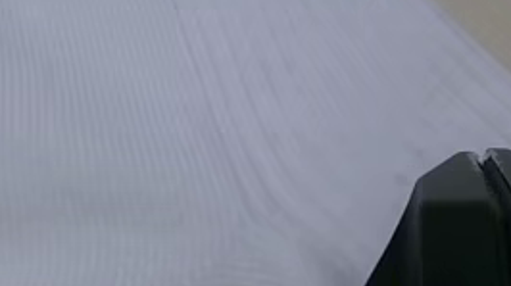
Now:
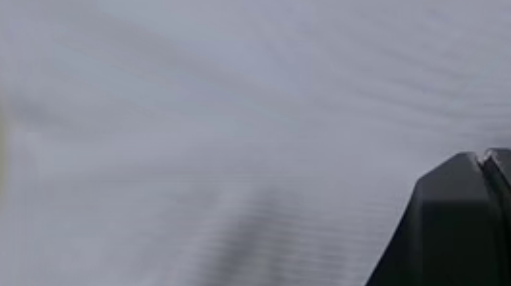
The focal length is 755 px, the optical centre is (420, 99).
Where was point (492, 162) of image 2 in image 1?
on the gripper
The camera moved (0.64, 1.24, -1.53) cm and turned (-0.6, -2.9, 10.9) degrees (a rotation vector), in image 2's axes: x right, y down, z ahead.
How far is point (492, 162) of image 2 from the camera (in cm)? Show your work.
Match in image 1: it moves with the camera, so can't triangulate
Depth by eye ≈ 9.3 cm
